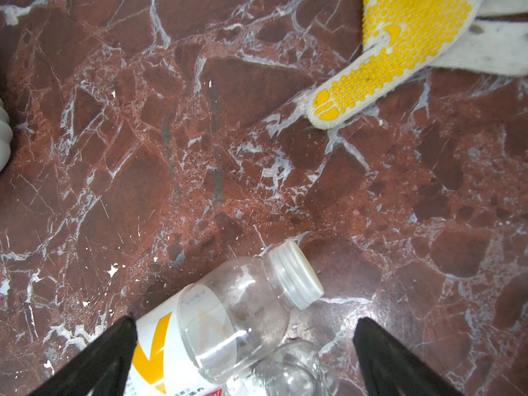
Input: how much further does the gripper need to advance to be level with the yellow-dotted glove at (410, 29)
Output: 11.5 centimeters
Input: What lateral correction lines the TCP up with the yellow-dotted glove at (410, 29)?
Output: Right by 11.3 centimeters
